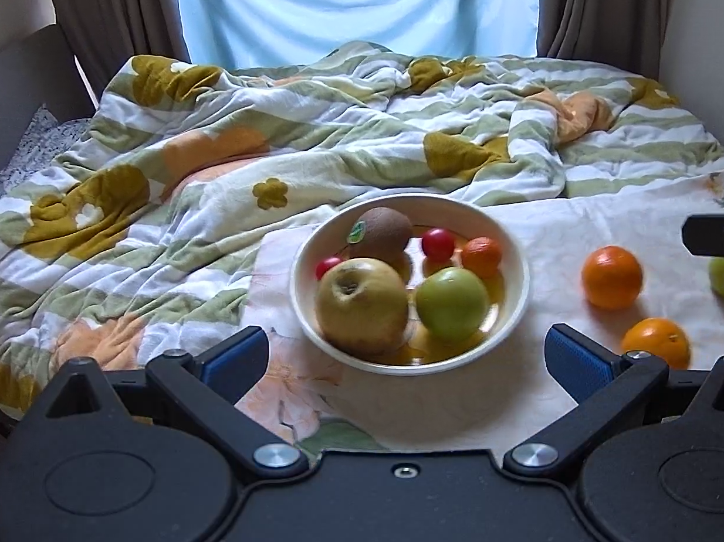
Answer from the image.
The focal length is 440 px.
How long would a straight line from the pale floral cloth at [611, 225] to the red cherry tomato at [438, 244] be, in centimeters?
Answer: Around 19.0 cm.
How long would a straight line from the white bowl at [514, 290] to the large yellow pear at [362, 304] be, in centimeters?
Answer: Around 12.4 cm.
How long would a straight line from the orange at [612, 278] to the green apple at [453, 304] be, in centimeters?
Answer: Around 13.5 cm.
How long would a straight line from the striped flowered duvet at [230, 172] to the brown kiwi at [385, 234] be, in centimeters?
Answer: Around 53.4 cm.
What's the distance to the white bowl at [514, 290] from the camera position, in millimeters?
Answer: Around 333 mm.
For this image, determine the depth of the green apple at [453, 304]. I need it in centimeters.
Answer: Around 29.5 cm.
